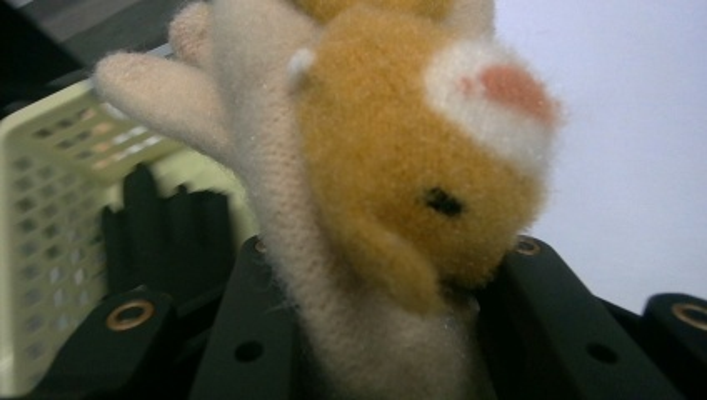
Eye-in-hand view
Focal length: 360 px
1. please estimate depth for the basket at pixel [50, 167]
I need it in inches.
Roughly 9.8 in from the viewpoint.
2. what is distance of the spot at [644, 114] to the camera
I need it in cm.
That's 25.4 cm.
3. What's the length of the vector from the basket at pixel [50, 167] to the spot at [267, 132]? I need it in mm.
266 mm
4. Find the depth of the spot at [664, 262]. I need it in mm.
It's 224 mm away.
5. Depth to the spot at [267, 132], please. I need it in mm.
65 mm or so.
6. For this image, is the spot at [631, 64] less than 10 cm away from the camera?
no
